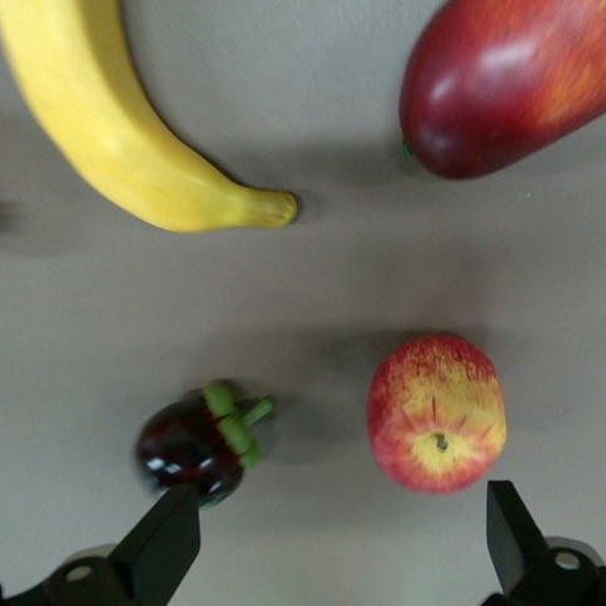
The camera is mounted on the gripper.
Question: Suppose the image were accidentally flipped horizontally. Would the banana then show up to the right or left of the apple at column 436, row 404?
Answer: Right

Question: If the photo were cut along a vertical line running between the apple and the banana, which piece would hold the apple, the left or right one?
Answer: Right

